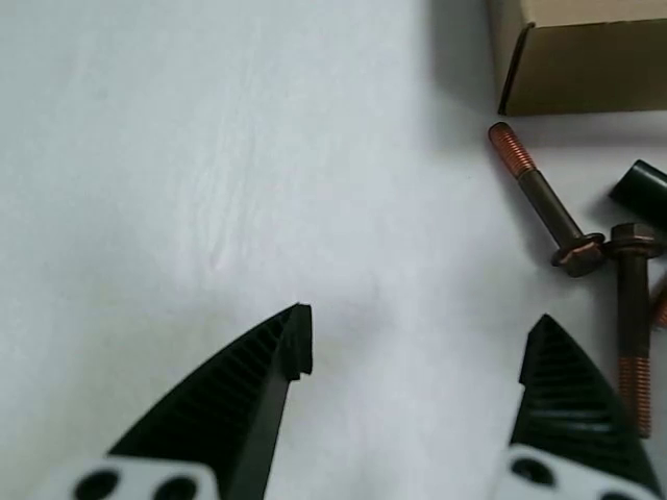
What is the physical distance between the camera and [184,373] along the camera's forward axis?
0.192 metres

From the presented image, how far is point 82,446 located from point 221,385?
0.128 meters

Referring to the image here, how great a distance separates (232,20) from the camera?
0.276 m

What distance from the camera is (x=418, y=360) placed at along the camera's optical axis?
0.182 meters

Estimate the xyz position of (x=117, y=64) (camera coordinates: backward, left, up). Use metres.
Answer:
(-0.275, 0.126, 0.108)

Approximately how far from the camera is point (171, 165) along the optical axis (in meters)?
0.239

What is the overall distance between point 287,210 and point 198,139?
0.220ft

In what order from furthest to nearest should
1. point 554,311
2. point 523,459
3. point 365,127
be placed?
point 365,127 → point 554,311 → point 523,459

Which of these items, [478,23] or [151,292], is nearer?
[151,292]

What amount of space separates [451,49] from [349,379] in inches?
6.86

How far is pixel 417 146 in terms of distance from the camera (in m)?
0.222

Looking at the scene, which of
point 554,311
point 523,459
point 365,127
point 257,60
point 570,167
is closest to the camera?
point 523,459

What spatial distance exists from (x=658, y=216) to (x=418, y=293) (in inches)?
3.74

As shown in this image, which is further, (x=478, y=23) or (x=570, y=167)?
(x=478, y=23)

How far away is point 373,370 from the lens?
18.3 cm

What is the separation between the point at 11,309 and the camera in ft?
0.712

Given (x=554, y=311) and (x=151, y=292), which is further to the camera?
(x=151, y=292)

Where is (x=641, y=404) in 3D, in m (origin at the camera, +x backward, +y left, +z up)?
(-0.158, -0.103, -0.052)

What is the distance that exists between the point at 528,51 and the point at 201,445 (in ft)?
0.594

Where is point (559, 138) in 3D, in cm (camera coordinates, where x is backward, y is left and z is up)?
(-21.3, -10.1, 5.0)

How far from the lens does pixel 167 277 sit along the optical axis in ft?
0.697

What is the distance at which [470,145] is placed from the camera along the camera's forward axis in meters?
0.218

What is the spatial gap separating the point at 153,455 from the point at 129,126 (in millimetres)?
217
